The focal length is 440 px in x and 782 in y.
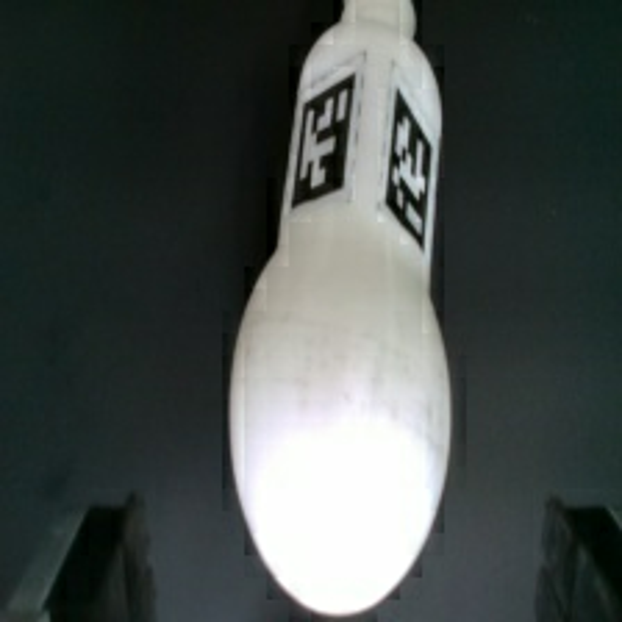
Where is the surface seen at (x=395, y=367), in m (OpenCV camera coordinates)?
(0.018, 0.008, 0.097)

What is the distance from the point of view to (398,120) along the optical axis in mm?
120

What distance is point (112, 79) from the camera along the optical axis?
14.9 cm

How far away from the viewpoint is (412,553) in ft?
0.338

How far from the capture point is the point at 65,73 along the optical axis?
14.6 centimetres

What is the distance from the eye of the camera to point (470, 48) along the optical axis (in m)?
0.173

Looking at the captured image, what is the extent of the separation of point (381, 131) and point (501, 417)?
86 mm

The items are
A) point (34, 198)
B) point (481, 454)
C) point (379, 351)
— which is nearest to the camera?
point (379, 351)

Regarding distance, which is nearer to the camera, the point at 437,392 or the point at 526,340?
the point at 437,392

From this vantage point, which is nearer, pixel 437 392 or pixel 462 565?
pixel 437 392

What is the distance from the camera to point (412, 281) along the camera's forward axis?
110 mm

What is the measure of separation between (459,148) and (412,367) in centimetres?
8.9

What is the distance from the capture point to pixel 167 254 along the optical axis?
14.8 centimetres

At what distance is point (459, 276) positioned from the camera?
166 millimetres

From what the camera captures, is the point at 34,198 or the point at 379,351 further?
the point at 34,198

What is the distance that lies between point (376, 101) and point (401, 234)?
2.2cm

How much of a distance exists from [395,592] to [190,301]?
0.090 meters

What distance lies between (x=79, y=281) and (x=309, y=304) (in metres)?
0.086

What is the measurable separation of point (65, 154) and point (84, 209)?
0.012 meters

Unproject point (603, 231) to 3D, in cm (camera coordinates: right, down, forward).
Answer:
(11.7, -1.7, 17.8)

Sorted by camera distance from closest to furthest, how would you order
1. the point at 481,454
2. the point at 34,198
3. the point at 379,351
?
the point at 379,351 → the point at 34,198 → the point at 481,454

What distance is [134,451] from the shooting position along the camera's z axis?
141mm

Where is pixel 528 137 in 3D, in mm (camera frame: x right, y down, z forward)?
(85, -38, 175)
